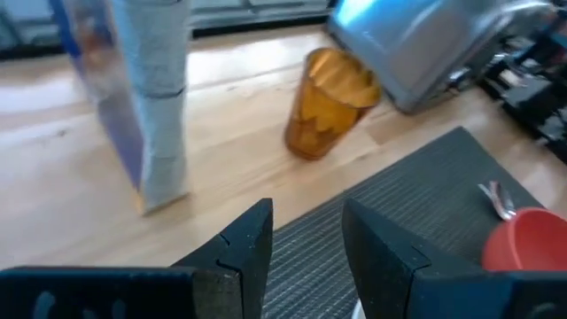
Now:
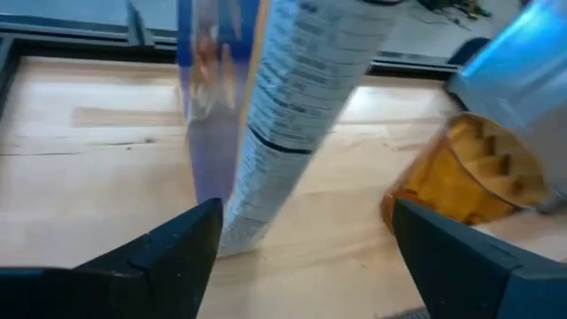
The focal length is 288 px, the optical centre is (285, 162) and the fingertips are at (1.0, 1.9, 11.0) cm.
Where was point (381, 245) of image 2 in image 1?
[289, 168]
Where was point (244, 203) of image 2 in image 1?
[152, 143]
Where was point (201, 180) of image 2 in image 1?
[121, 146]
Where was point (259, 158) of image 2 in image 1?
[146, 108]
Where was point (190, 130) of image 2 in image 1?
[99, 112]
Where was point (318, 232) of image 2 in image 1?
[236, 170]
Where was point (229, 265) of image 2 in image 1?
[168, 211]
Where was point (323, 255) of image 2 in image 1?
[244, 186]
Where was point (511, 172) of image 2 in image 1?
[373, 82]
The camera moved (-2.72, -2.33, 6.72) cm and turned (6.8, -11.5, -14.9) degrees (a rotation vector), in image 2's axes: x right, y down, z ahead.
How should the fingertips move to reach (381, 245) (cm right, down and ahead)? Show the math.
Same point in image 1: (289, 168)
Lens distortion: small
Corrected for the turn = (289, 168) rotated by (-6.8, 11.5, 14.9) degrees = (341, 211)
Disparity in x = 341 − 381 = -40 px
Pixels from centre = 341 − 285 = 56 px
Depth = (focal length × move right − pixels from centre × move ahead) ÷ disparity = (288 × (-2.72) − 56 × 6.72) ÷ (-40) = (-783.36 − 376.32) ÷ (-40) = -1159.68 ÷ (-40) = 29.0 cm
Right of the camera = (x − centre x) × depth ÷ focal length = (381 − 285) × 29.0 ÷ 288 = 9.7 cm
Down from the camera = (y − centre y) × depth ÷ focal length = (245 − 162) × 29.0 ÷ 288 = 8.4 cm
Offset = (right, down, depth) − fingertips = (9.7, 8.4, 29.0) − (1.0, 1.9, 11.0) = (8.7, 6.5, 18.0) cm
Is that point where the fingertips would close? no
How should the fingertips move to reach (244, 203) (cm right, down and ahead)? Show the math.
Same point in image 1: (152, 143)
Lens distortion: small
Corrected for the turn = (152, 143) rotated by (-6.8, 11.5, 14.9) degrees = (221, 153)
Disparity in y = 153 − 203 = -50 px
Pixels from centre = 153 − 162 = -9 px
Depth = (focal length × move down − pixels from centre × move ahead) ÷ disparity = (288 × (-2.33) − (-9) × 6.72) ÷ (-50) = (-671.04 − (-60.48)) ÷ (-50) = -610.56 ÷ (-50) = 12.2 cm
Right of the camera = (x − centre x) × depth ÷ focal length = (244 − 285) × 12.2 ÷ 288 = -1.7 cm
Down from the camera = (y − centre y) × depth ÷ focal length = (203 − 162) × 12.2 ÷ 288 = 1.7 cm
Offset = (right, down, depth) − fingertips = (-1.7, 1.7, 12.2) − (1.0, 1.9, 11.0) = (-2.7, -0.2, 1.2) cm
Is that point where the fingertips would close? maybe
